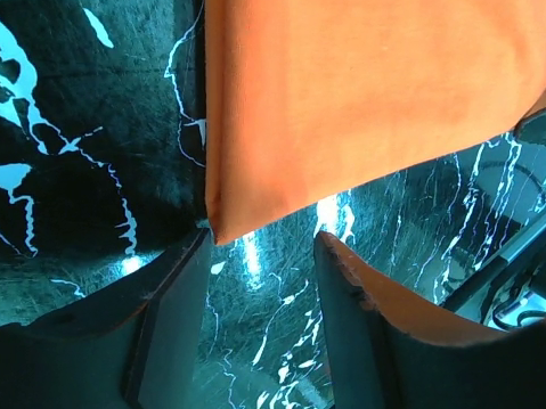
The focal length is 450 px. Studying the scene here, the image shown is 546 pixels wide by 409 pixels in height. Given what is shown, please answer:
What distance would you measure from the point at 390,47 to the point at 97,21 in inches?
4.04

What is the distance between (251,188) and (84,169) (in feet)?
0.17

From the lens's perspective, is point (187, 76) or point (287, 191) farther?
point (287, 191)

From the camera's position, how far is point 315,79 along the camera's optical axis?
0.467 feet

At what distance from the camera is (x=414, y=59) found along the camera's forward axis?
0.17 meters

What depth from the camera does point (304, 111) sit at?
147 millimetres

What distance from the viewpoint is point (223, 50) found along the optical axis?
11.6 centimetres

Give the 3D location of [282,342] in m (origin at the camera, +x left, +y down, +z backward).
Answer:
(-0.005, 0.070, -0.230)

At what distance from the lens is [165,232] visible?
0.14 metres

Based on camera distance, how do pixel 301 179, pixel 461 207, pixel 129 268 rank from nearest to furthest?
pixel 129 268 → pixel 301 179 → pixel 461 207

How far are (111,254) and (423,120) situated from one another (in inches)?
5.45

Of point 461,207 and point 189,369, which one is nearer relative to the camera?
point 189,369

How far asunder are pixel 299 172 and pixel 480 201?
0.21 metres

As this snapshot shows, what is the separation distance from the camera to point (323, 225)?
199 millimetres

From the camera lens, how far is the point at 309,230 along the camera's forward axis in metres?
0.20

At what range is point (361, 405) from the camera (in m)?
0.09

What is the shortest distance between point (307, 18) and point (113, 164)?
6.9cm

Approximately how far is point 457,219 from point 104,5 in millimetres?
275

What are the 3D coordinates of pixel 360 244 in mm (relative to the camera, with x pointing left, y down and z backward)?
(-45, 21, -233)

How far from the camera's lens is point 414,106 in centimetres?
18.4

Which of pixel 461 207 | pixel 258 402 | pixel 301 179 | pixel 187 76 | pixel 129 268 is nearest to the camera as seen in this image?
pixel 187 76

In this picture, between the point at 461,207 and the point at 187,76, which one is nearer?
the point at 187,76

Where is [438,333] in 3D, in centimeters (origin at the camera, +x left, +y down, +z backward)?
(-2.6, 2.0, -7.0)
